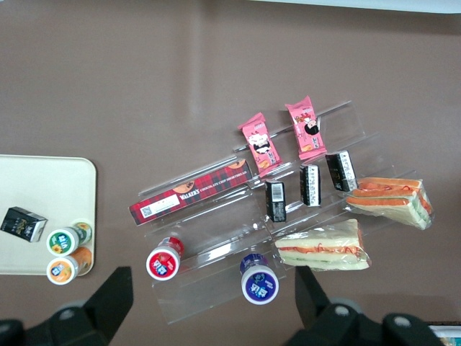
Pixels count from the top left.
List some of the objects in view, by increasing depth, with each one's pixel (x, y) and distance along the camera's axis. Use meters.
- wrapped sandwich: [404, 201], 0.398 m
- wrapped sandwich: [338, 246], 0.408 m
- blue-capped white bottle: [259, 283], 0.411 m
- red-capped white bottle: [163, 263], 0.465 m
- small black box: [275, 198], 0.498 m
- small black box: [310, 176], 0.499 m
- small black box: [339, 163], 0.502 m
- red plaid box: [233, 175], 0.525 m
- pink snack packet: [255, 131], 0.570 m
- pink snack packet: [304, 119], 0.572 m
- small black box: [18, 221], 0.588 m
- white tray: [61, 190], 0.618 m

